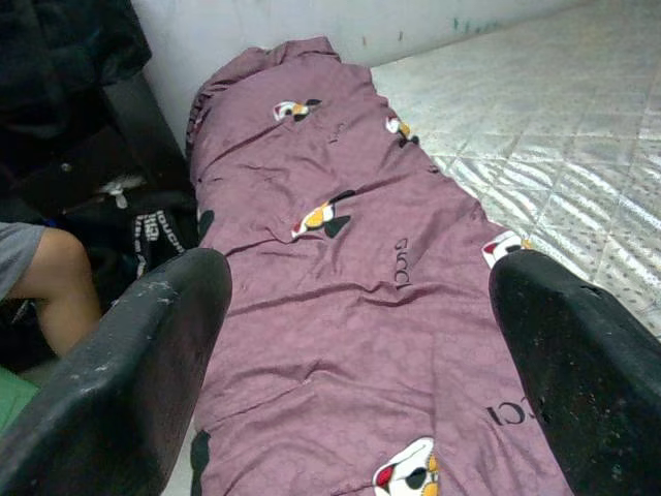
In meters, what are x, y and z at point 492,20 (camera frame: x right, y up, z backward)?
(0.491, 0.718, -1.327)

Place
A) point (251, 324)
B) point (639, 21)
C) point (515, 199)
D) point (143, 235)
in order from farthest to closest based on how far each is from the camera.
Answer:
point (639, 21)
point (143, 235)
point (515, 199)
point (251, 324)

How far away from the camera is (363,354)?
0.476 m

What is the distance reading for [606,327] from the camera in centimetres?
6.4

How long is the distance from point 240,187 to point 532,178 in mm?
538

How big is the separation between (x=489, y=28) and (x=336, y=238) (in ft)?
3.560

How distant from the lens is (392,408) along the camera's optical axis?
1.362 feet

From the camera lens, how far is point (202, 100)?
118.3 centimetres

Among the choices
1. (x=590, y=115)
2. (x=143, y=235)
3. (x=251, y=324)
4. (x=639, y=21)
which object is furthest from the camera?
(x=639, y=21)

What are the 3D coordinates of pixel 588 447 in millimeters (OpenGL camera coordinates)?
(40, -32, -67)

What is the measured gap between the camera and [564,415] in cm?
7.4

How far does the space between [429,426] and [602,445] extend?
35.8 centimetres

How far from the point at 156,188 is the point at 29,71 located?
33.3 cm

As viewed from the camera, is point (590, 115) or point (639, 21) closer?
point (590, 115)

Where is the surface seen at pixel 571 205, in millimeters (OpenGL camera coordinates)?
(350, 64, -629)

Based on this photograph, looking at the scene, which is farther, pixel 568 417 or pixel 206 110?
pixel 206 110

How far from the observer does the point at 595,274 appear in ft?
1.712

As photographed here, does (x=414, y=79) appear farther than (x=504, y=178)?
Yes

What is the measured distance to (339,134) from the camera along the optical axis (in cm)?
90.7

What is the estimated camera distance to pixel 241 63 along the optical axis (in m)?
1.177

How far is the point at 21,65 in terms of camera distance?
79.5cm

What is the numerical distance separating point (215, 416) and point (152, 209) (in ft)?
2.230

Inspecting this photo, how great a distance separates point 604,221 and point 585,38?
2.624ft
